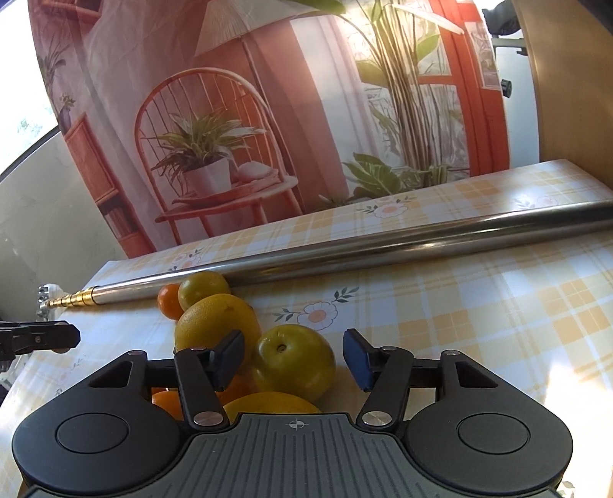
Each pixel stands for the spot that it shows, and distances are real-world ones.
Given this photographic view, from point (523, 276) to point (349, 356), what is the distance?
15.4 centimetres

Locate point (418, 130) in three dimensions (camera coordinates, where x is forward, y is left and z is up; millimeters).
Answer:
(495, -253, 278)

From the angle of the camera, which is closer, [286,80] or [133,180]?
[286,80]

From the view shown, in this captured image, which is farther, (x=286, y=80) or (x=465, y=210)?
(x=286, y=80)

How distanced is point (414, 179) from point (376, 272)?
429mm

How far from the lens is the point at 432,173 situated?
1.763 feet

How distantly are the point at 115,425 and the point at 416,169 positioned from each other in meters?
0.632

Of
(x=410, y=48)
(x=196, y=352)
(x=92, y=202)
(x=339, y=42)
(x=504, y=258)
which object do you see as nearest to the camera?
(x=196, y=352)

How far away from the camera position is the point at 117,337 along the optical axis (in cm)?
28.5

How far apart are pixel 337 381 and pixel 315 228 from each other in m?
0.207

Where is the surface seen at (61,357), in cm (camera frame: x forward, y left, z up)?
(29.3, 32.9, -12.7)

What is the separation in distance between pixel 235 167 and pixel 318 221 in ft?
1.320

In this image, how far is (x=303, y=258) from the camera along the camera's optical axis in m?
0.242

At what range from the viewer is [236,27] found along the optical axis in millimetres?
432

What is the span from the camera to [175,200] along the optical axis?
761mm

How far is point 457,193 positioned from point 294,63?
41.8cm

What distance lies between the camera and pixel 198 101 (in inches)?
22.09

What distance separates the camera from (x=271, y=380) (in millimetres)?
139

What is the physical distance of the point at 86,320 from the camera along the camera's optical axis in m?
0.350

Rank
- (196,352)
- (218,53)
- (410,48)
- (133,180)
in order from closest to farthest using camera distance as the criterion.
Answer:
1. (196,352)
2. (410,48)
3. (218,53)
4. (133,180)

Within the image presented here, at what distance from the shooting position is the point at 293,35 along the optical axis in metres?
0.431

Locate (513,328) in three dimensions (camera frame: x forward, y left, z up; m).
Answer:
(0.136, -0.136, -0.038)

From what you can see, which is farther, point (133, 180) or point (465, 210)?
point (133, 180)
